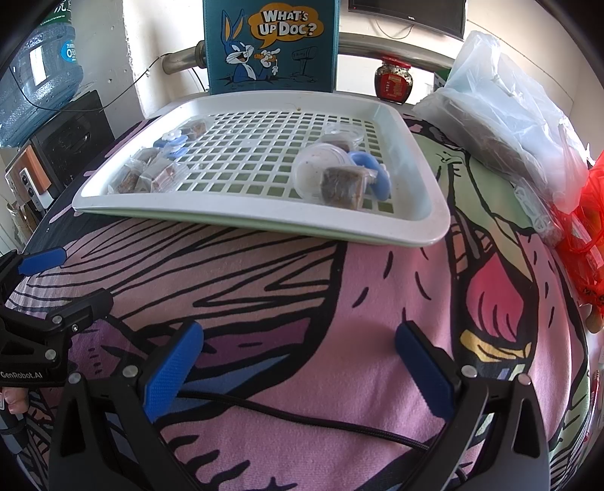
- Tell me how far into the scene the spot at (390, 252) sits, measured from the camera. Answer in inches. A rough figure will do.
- Approximately 6 inches.
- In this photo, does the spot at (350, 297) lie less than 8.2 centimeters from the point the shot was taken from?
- No.
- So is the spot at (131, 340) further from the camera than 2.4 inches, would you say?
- Yes.
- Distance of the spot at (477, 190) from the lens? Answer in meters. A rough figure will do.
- Maybe 0.19 meters.
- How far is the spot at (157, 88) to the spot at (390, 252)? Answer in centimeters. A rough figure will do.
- Somewhere around 62 centimeters.
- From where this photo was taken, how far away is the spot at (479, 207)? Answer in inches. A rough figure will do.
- The depth is 7 inches.
